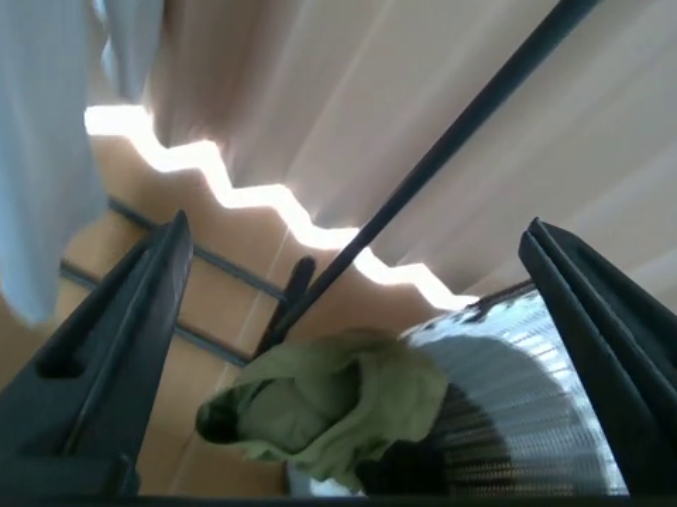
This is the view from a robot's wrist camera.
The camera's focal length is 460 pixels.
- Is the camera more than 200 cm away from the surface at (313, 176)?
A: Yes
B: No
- B
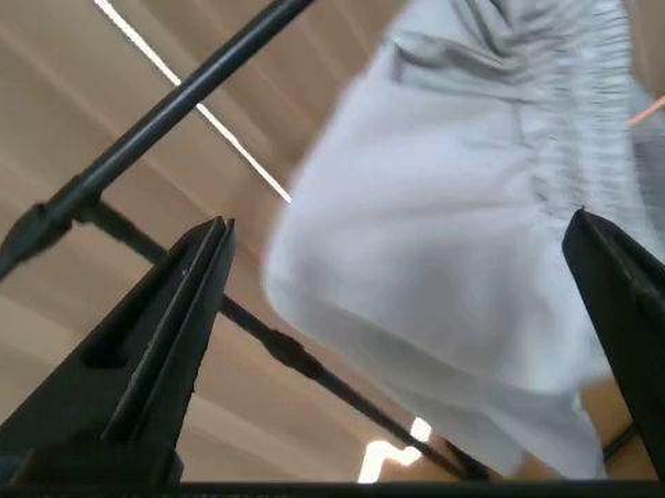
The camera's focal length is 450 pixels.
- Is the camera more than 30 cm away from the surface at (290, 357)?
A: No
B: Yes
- B
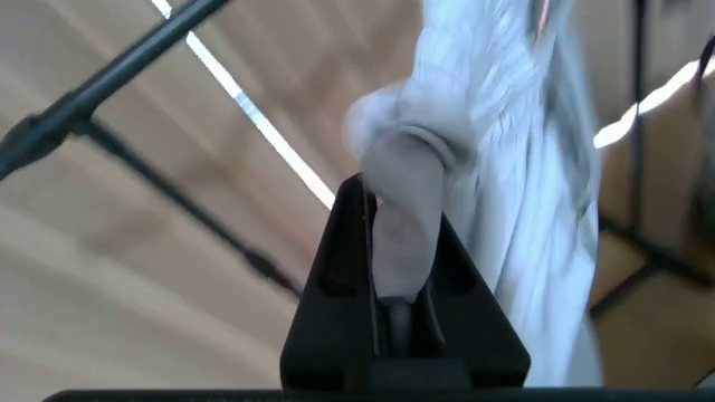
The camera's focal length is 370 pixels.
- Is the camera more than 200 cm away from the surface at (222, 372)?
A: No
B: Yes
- A
